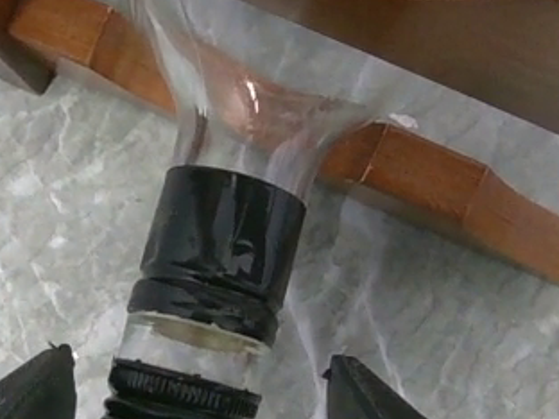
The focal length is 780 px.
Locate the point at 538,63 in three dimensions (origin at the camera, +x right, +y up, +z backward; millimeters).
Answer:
(29, 16, -90)

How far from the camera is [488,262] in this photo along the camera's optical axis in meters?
0.224

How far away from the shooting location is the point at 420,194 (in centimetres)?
18.7

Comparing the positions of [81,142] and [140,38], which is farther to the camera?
[81,142]

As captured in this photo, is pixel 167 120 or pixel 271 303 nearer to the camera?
pixel 271 303

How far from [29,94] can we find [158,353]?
0.114 meters

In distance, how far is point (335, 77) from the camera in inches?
6.44

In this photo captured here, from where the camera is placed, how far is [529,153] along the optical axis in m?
0.228

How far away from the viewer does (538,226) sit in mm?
200

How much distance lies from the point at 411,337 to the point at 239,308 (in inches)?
3.59

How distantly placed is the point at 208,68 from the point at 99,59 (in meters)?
0.040

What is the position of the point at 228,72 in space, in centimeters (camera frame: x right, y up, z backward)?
(-1.1, 2.7, -16.0)

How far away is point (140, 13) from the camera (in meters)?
0.177

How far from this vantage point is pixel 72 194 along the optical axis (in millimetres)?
222

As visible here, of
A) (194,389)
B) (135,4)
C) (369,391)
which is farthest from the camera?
(135,4)

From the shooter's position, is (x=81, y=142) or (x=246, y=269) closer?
(x=246, y=269)

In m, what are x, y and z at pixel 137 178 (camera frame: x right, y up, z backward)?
(-0.041, 0.009, -0.223)

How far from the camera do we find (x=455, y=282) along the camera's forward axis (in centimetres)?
22.3

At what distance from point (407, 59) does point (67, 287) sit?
0.144 m

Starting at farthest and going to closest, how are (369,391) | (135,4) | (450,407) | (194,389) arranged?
(450,407), (135,4), (194,389), (369,391)

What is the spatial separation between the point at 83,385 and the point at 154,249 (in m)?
0.086

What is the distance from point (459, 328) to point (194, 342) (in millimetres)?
104

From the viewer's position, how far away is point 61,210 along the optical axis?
22.1 centimetres
